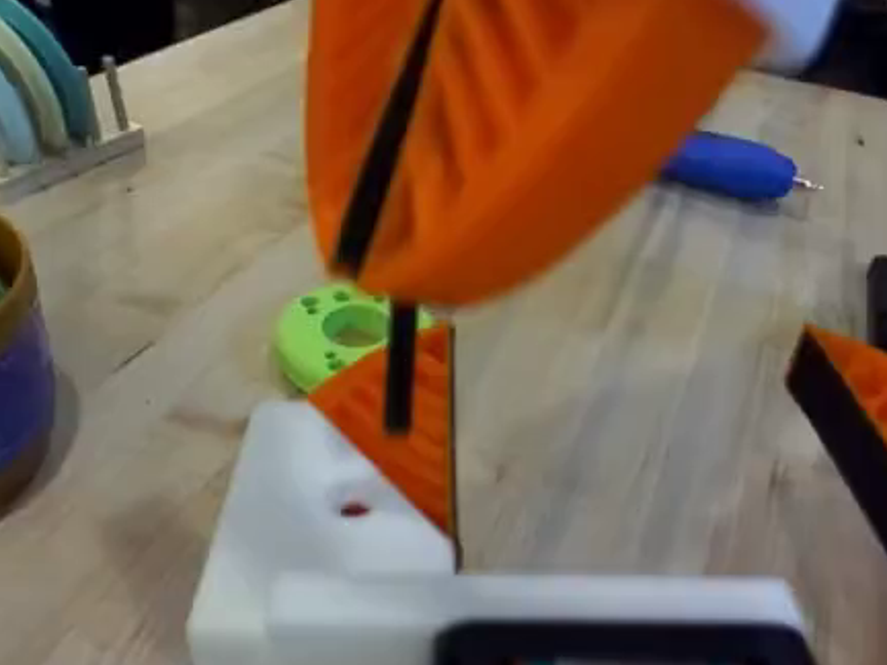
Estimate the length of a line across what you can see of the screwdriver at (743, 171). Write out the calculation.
Physical span: about 4.6 cm
Opposite edges: (737, 198), (751, 142)
Span in the image = sqrt((751 - 737)^2 + (198 - 142)^2) = 58 px
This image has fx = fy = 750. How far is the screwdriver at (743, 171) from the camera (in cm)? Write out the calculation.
Distance = focal length * physical span / span in the image = 750 * 4.6 / 58 = 59.5 cm
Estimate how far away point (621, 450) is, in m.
0.39
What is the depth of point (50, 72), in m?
0.52
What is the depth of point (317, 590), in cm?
11.1
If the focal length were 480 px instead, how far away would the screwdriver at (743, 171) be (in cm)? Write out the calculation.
Distance = focal length * physical span / span in the image = 480 * 4.6 / 58 = 38.1 cm
